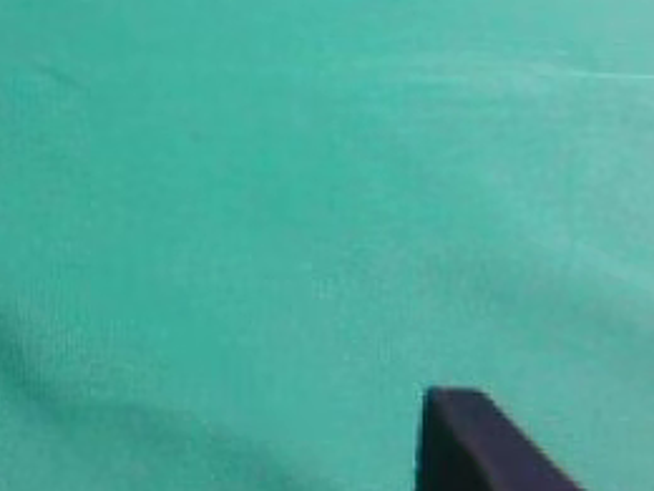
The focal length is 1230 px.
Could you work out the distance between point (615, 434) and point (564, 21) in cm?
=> 15.3 cm
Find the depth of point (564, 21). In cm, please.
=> 37.5 cm
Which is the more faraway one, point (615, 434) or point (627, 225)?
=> point (627, 225)
